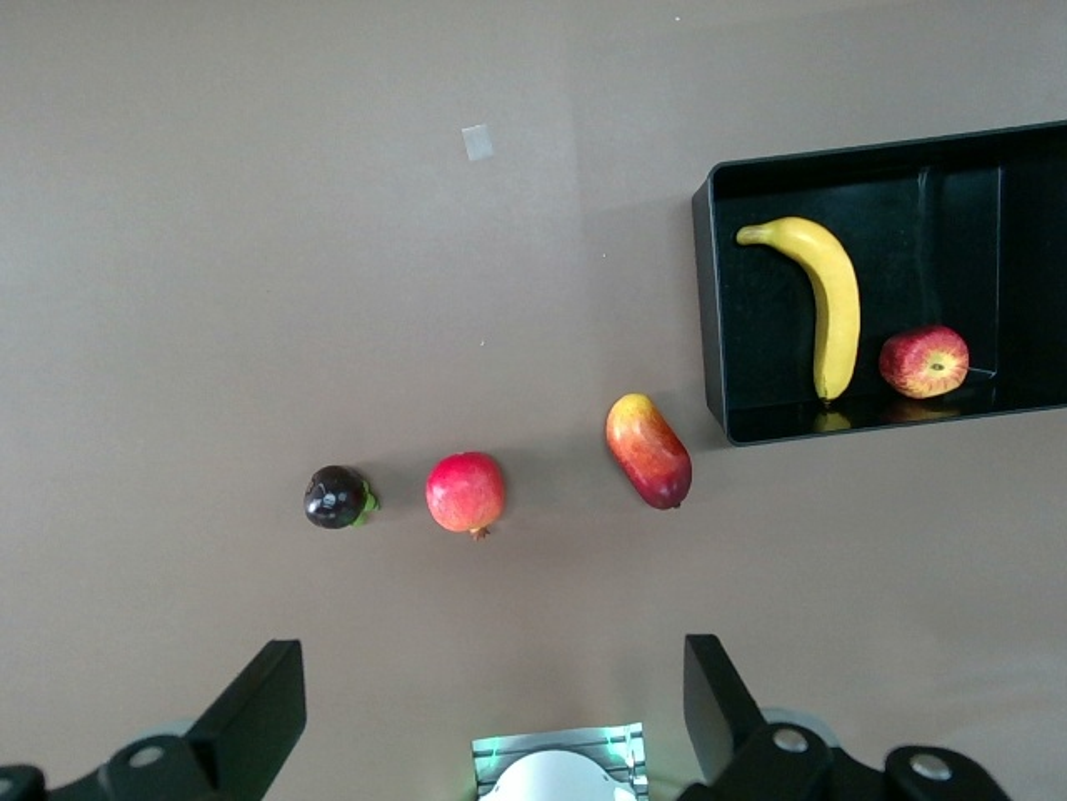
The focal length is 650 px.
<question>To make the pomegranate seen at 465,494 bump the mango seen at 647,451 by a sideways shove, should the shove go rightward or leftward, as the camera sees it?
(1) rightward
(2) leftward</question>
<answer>1</answer>
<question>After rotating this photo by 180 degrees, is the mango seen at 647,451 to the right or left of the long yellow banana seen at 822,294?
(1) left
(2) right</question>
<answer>2</answer>
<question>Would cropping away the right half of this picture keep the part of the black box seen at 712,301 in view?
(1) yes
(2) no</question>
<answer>2</answer>
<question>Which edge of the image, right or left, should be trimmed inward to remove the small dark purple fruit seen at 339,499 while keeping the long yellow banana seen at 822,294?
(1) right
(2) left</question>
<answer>2</answer>
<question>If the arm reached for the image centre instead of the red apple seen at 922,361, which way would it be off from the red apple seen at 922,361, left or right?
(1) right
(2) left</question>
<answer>2</answer>
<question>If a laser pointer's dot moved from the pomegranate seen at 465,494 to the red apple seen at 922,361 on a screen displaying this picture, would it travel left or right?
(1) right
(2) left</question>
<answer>1</answer>
